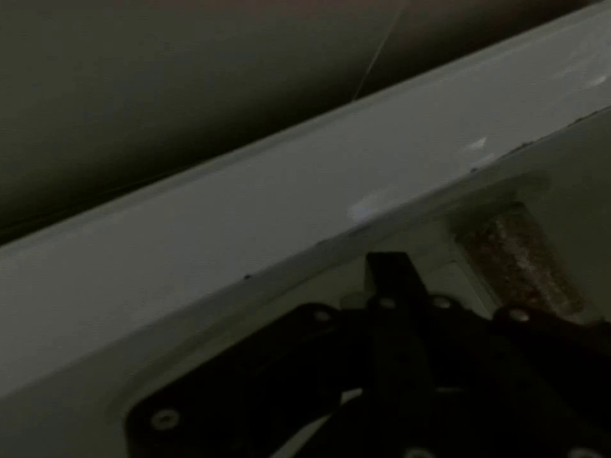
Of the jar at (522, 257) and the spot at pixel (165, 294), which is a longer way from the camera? jar at (522, 257)
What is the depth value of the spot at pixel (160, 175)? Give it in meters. 0.172
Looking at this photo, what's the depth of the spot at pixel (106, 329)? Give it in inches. 4.8
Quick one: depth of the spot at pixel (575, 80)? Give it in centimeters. 16.4
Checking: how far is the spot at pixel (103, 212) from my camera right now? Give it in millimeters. 131
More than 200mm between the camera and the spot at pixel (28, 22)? No.
